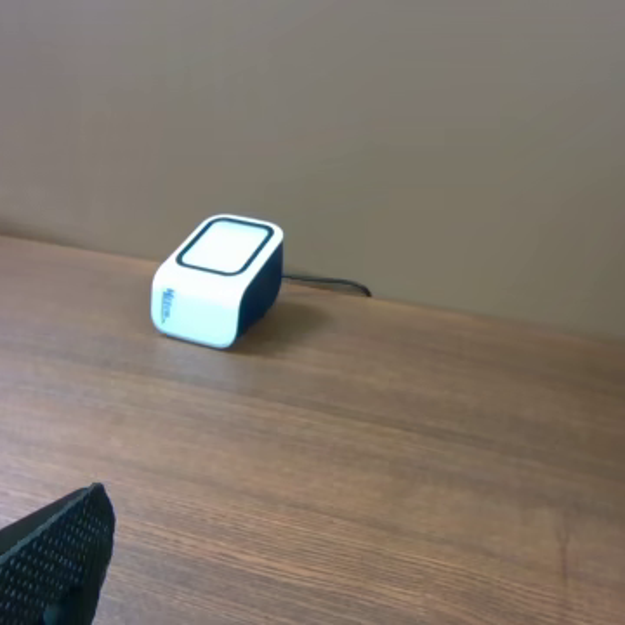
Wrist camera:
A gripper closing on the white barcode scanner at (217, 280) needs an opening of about 10.9 cm.
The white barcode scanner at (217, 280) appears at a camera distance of 49.5 cm.
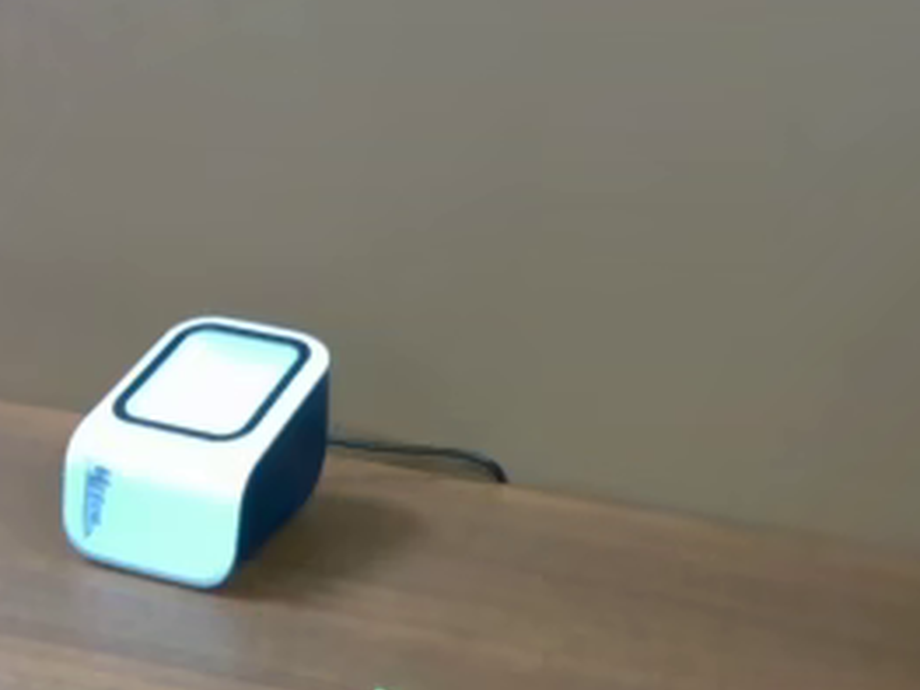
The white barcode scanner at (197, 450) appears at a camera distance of 49.5 cm.
